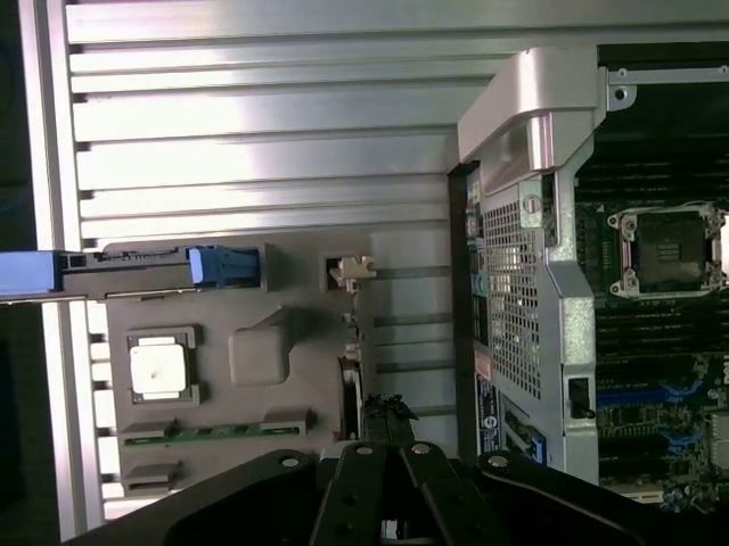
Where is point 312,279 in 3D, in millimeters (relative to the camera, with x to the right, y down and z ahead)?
(-42, 1, 373)

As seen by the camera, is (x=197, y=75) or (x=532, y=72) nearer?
(x=532, y=72)

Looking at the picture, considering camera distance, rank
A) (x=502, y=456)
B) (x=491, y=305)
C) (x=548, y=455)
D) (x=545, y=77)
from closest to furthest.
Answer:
(x=502, y=456)
(x=545, y=77)
(x=548, y=455)
(x=491, y=305)

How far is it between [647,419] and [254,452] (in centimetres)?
32.8

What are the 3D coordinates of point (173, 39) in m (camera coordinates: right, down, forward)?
(-0.158, -0.199, 0.369)

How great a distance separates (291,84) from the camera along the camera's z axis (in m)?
0.372

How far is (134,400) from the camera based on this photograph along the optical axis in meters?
0.357

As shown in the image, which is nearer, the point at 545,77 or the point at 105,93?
the point at 545,77

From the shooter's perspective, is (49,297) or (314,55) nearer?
(49,297)

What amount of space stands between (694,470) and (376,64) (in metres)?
0.433

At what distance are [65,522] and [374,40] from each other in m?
0.485

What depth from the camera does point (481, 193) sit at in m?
0.326

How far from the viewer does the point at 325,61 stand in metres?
0.372

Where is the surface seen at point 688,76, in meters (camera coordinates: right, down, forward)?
(0.156, -0.097, 0.213)

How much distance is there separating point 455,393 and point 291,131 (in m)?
0.261

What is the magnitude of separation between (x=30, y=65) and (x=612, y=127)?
46.4 centimetres

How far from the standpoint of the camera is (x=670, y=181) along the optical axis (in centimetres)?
36.2

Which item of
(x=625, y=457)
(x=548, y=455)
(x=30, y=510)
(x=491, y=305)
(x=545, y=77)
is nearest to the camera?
(x=545, y=77)

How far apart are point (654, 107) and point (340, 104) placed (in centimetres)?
22.6

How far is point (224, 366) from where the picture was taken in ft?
1.218

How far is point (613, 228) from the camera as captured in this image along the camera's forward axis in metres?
0.363

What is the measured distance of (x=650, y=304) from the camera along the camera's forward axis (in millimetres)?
366

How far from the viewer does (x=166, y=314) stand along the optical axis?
367mm
